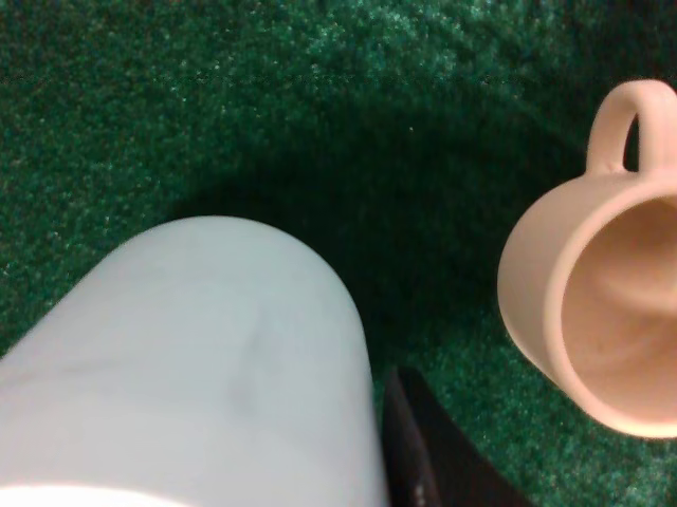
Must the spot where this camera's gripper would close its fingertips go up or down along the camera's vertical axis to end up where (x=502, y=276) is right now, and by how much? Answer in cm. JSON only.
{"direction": "up", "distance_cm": 2.5}

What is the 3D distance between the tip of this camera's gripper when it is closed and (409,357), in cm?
5.0

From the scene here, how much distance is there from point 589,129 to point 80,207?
0.128 metres

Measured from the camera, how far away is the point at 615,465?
0.181m

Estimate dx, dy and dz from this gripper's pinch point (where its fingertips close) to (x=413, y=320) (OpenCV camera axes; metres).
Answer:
(0.015, -0.013, 0.046)

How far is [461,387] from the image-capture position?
0.174 metres

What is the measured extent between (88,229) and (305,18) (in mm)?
74

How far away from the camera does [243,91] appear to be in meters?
0.156

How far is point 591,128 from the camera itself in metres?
0.163

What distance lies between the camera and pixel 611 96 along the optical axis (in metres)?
0.144

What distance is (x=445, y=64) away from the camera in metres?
0.159

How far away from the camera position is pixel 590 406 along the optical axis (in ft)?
0.439

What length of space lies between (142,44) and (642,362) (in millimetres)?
146

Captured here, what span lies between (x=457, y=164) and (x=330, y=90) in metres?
0.037

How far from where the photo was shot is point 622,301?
0.169 metres

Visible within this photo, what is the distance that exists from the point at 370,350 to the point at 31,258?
0.089 meters

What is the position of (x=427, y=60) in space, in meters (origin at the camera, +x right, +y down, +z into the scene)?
(0.020, -0.048, 0.158)

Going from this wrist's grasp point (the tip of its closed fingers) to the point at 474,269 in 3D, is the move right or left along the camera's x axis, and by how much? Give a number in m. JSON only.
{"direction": "right", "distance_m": 0.031}

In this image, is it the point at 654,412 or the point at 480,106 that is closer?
the point at 654,412

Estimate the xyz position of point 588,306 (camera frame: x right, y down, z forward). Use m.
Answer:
(0.064, 0.013, 0.169)

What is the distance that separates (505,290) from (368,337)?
3.7cm

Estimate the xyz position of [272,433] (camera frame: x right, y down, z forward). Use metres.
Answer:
(-0.009, 0.023, 0.082)

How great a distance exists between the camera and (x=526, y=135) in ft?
0.533

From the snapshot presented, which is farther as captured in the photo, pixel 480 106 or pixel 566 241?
pixel 480 106

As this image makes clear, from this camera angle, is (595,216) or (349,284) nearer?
(595,216)
